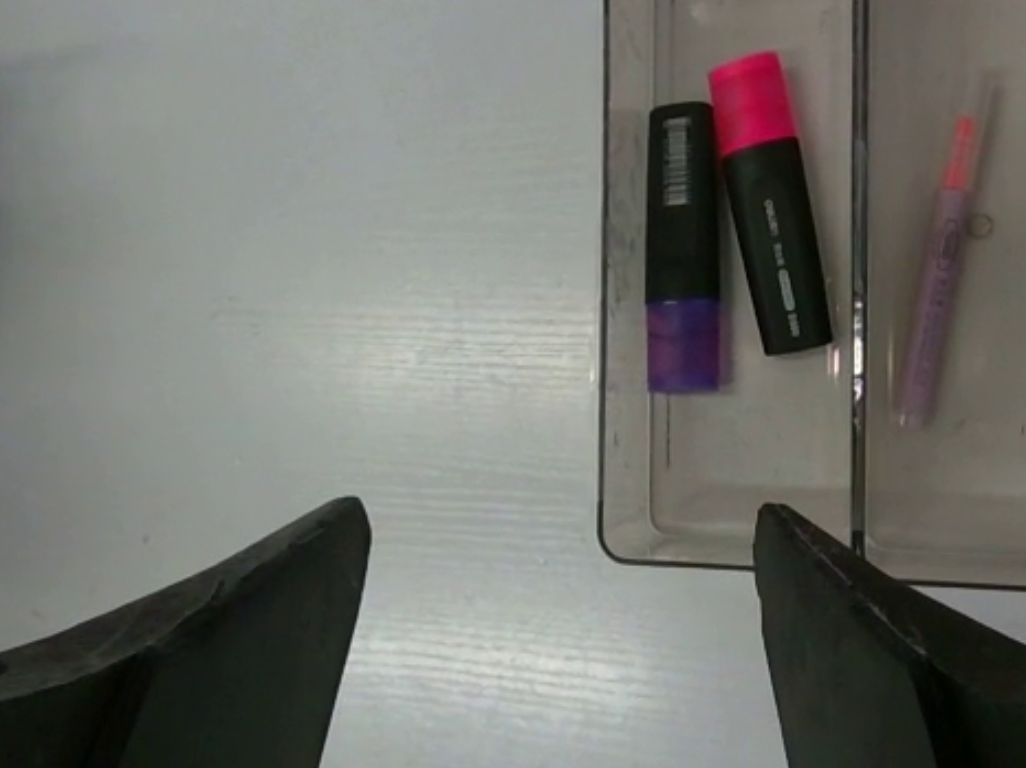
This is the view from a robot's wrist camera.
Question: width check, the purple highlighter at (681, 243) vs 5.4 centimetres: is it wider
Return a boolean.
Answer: false

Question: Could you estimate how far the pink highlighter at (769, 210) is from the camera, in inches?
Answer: Approximately 11.9 inches.

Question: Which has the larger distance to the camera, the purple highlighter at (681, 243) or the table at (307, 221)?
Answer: The table is more distant.

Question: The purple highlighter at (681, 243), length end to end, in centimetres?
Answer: I make the purple highlighter at (681, 243) about 10.6 centimetres.

